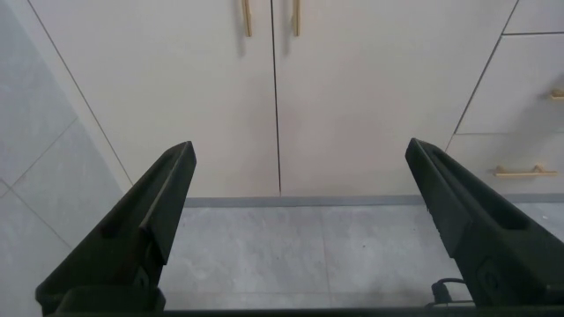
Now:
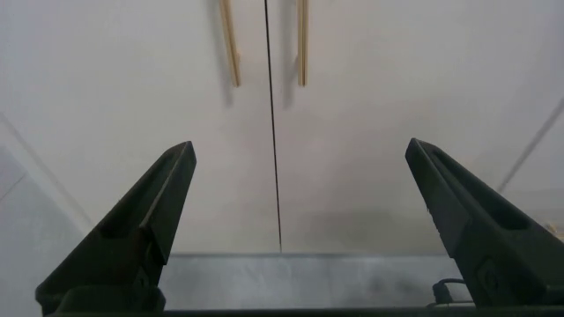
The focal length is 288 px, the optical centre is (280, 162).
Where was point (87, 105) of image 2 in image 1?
[137, 54]
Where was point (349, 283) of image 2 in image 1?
[337, 224]
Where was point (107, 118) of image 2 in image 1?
[150, 65]
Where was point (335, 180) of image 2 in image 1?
[322, 119]
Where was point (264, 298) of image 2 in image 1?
[266, 237]
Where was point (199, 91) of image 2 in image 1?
[221, 42]
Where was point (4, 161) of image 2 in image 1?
[66, 104]
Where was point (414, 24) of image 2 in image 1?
out of view
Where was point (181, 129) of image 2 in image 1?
[205, 74]
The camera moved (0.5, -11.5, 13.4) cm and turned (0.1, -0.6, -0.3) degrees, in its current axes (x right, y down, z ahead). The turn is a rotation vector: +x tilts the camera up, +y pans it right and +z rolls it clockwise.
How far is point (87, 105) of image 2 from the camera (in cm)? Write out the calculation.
In image 1: (137, 54)
Lens distortion: small
Without the rotation = (137, 54) rotated by (-0.1, 0.6, 0.3) degrees = (141, 54)
Shift in x = 141 − 87 = 54 px
Pixels from centre = 141 − 280 = -139 px
Depth = (focal length × move right − pixels from centre × move ahead) ÷ shift = (288 × 0.5 − (-139) × 13.4) ÷ 54 = (144 − (-1862.6)) ÷ 54 = 2006.6 ÷ 54 = 37.2 cm
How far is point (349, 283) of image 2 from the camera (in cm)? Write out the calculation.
In image 1: (337, 224)
Lens distortion: small
Without the rotation = (337, 224) rotated by (-0.1, 0.6, 0.3) degrees = (340, 225)
Shift in y = 225 − 283 = -58 px
Pixels from centre = 225 − 162 = 63 px
Depth = (focal length × move down − pixels from centre × move ahead) ÷ shift = (288 × (-11.5) − 63 × 13.4) ÷ (-58) = (-3312 − 844.2) ÷ (-58) = -4156.2 ÷ (-58) = 71.7 cm
